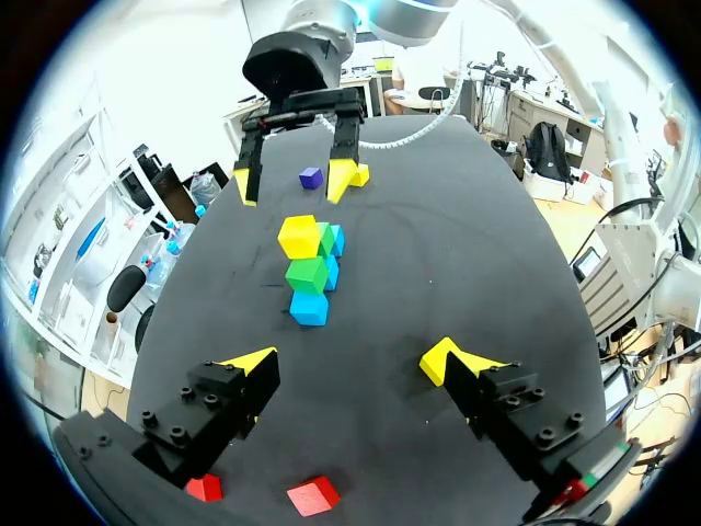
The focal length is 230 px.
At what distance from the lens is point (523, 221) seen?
0.29 m

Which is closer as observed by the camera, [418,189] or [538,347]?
[538,347]

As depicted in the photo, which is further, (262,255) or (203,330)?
(262,255)

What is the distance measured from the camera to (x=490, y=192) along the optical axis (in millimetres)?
344

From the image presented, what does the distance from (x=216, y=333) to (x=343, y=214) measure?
25.5 cm

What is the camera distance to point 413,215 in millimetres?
328

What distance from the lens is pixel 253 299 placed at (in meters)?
0.28

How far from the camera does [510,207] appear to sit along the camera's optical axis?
31.6 cm

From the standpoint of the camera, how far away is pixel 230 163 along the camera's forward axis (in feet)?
7.90

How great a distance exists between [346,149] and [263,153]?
54.9 cm

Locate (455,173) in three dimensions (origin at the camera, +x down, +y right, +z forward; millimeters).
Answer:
(-179, 178, 385)

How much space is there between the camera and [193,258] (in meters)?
0.35

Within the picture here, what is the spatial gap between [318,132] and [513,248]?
2.080 ft

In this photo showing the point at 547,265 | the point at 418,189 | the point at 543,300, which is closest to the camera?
the point at 543,300

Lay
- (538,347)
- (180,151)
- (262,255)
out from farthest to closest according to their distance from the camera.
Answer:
(180,151) → (262,255) → (538,347)

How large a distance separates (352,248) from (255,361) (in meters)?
0.23

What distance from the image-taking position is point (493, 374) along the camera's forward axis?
65 millimetres

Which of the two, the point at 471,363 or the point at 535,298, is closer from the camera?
the point at 471,363

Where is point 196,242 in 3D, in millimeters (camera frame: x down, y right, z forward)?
(-51, -331, 378)

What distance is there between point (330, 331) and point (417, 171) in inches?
13.00

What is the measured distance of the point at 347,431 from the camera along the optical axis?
0.569 ft

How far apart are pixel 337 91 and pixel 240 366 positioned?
0.23 metres

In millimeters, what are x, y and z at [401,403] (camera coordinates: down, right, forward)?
(125, 37, 184)
